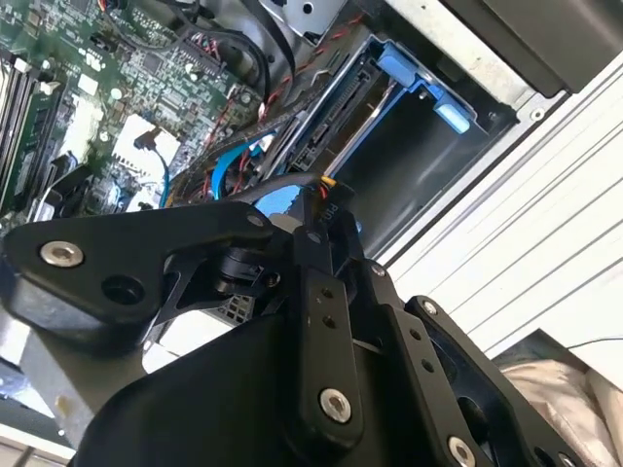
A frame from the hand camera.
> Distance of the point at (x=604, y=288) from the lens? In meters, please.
~0.396 meters
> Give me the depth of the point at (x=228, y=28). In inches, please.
~11.3 inches
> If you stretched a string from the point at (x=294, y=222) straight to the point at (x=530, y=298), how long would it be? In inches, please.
~14.7 inches
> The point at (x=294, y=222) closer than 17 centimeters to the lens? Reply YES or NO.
YES
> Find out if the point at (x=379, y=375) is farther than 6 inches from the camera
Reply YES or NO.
NO
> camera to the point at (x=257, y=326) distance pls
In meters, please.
~0.085 meters
